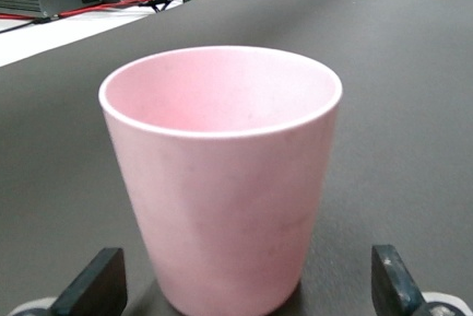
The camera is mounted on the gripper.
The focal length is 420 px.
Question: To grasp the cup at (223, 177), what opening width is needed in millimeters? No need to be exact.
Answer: ~65 mm.

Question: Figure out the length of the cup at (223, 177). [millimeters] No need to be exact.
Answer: ~102 mm.

